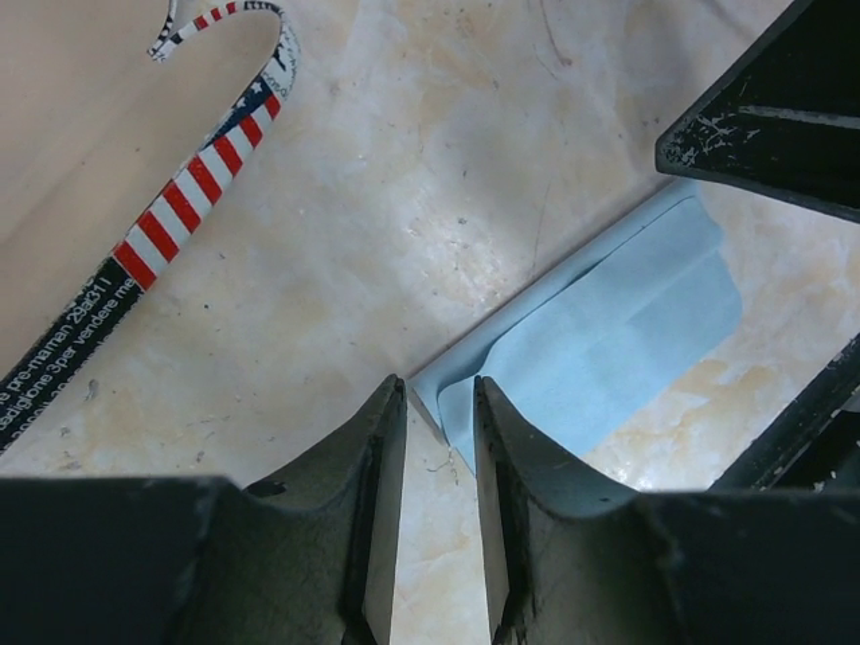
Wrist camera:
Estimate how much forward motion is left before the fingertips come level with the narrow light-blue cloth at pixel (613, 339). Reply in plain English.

The forward distance from the fingertips along the gripper's pointing direction to the narrow light-blue cloth at pixel (613, 339) is 0.047 m.

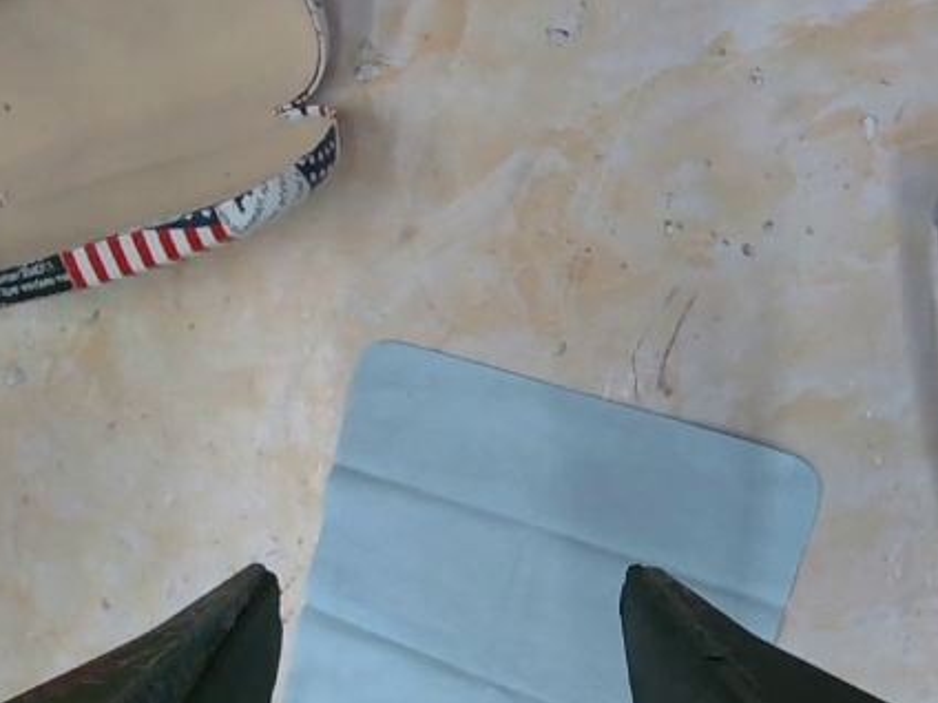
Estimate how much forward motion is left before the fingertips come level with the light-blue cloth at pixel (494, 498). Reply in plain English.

The forward distance from the fingertips along the gripper's pointing direction to the light-blue cloth at pixel (494, 498) is 0.073 m.

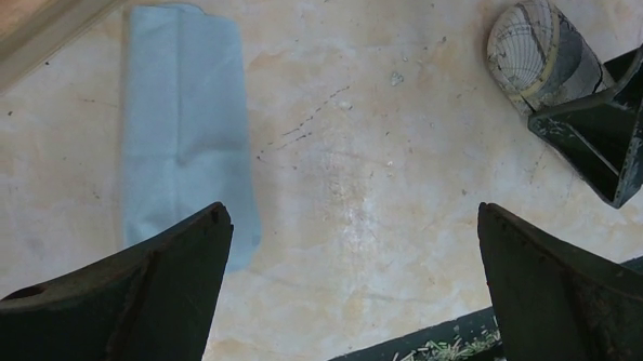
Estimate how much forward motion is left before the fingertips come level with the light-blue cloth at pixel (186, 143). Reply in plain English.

The forward distance from the fingertips along the gripper's pointing direction to the light-blue cloth at pixel (186, 143) is 0.062 m.

